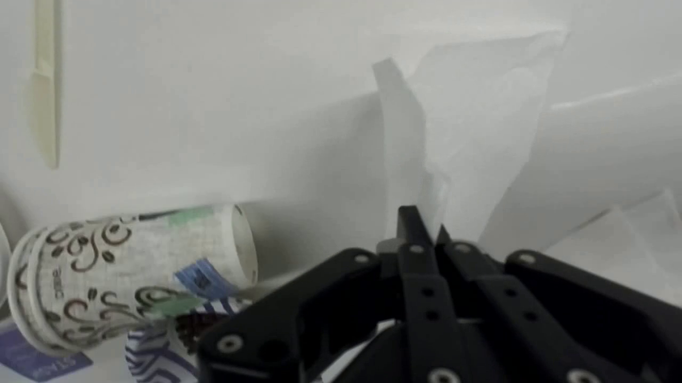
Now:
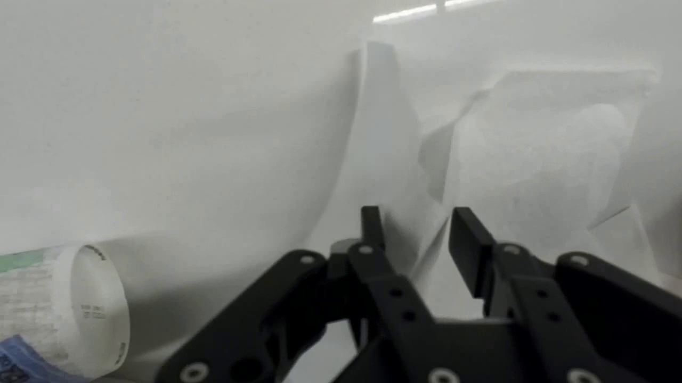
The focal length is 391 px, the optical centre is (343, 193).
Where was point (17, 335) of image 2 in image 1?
[205, 257]
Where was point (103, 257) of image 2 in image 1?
[241, 213]
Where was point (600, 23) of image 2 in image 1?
[634, 39]
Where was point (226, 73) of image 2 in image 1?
[329, 88]
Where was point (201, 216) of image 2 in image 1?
[306, 188]
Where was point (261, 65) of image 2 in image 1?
[353, 82]
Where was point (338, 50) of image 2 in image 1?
[410, 70]
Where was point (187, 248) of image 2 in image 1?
[295, 210]
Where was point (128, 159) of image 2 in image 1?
[261, 148]
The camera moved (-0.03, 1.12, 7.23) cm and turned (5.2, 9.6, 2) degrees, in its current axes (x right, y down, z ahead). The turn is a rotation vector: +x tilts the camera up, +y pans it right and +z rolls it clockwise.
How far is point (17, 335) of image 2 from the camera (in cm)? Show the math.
Match in image 1: (205, 257)
Lens distortion: small
Corrected for the turn = (205, 257) rotated by (-5.2, -9.6, -2) degrees = (125, 307)
Parallax in x = 125 − 17 = 108 px
Pixels from centre = 125 − 343 = -218 px
Depth = (focal length × move right − pixels from centre × move ahead) / parallax = (391 × (-0.03) − (-218) × 7.23) / 108 = (-11.73 − (-1576.14)) / 108 = 1564.41 / 108 = 14.5 cm
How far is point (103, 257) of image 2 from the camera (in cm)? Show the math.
Match in image 1: (241, 213)
Lens distortion: small
Corrected for the turn = (241, 213) rotated by (-5.2, -9.6, -2) degrees = (167, 256)
Parallax in x = 167 − 103 = 64 px
Pixels from centre = 167 − 343 = -176 px
Depth = (focal length × move right − pixels from centre × move ahead) / parallax = (391 × (-0.03) − (-176) × 7.23) / 64 = (-11.73 − (-1272.48)) / 64 = 1260.75 / 64 = 19.7 cm
